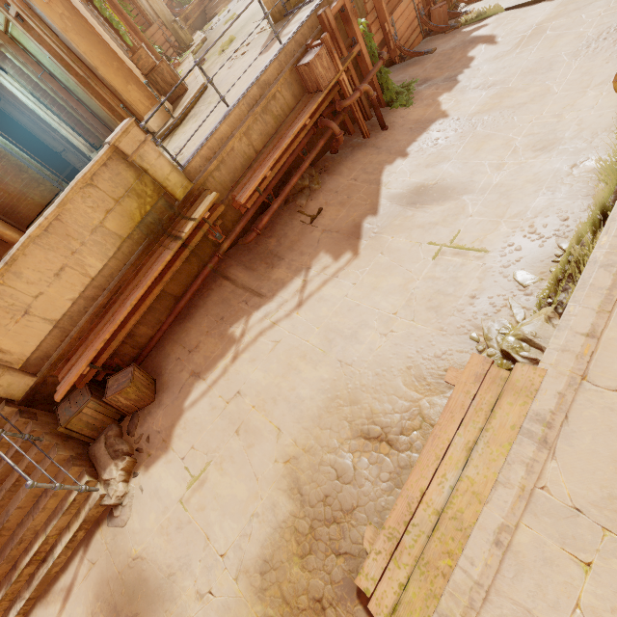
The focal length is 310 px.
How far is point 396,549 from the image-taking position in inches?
121

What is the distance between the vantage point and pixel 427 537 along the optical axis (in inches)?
117

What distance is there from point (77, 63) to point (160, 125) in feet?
7.08

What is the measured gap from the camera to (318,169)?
8.35 metres

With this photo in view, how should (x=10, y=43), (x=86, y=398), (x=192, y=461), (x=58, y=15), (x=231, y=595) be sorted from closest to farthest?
(x=231, y=595) → (x=192, y=461) → (x=86, y=398) → (x=58, y=15) → (x=10, y=43)

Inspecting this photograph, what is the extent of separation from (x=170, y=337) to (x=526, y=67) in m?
11.1

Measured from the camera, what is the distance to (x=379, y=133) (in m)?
8.61

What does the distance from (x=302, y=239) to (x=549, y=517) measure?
246 inches

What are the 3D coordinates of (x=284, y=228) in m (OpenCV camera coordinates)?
(-0.58, -1.96, 7.61)

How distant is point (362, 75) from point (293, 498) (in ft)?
33.9

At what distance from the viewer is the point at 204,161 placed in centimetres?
663

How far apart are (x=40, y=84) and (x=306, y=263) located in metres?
10.7

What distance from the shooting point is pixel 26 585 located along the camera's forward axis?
4.70 meters

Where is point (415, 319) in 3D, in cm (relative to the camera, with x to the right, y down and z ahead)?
(171, 18, 495)

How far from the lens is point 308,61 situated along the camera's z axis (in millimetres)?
6762

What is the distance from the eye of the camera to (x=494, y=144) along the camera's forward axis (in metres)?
6.79

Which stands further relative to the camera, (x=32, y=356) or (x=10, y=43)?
(x=10, y=43)

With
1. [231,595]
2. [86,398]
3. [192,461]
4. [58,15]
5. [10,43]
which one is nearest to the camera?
[231,595]

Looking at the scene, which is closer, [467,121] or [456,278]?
[456,278]

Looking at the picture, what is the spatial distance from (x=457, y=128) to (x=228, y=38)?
10637 mm

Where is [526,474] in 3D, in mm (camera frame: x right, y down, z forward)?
(1980, 1508, 2797)

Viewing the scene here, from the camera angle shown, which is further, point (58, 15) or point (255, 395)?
point (58, 15)

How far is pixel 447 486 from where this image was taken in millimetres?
3096
